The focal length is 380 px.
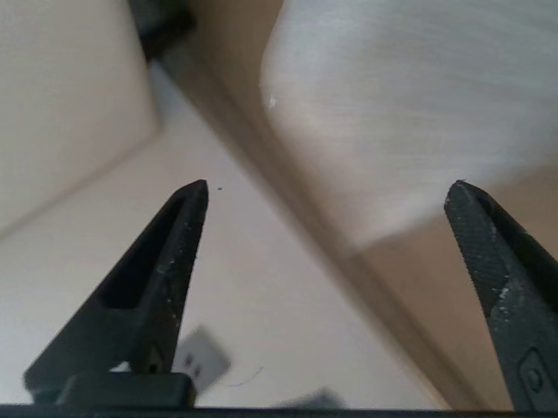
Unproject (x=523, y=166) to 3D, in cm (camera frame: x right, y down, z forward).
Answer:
(20.4, -3.6, 29.4)

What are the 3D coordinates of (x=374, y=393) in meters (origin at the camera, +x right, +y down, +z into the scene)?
(0.178, 0.337, 0.667)

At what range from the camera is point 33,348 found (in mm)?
603

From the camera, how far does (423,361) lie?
669mm

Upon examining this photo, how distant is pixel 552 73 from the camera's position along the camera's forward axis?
0.773 feet

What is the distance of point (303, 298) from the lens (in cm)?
67.9

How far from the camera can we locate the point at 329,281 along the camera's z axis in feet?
2.25

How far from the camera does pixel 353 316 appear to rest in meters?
0.68

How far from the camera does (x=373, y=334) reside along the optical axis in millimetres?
678

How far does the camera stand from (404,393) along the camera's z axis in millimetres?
671

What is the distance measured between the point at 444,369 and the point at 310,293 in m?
0.28

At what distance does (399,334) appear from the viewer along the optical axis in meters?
0.67

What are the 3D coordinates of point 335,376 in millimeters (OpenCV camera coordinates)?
(105, 303, 664)
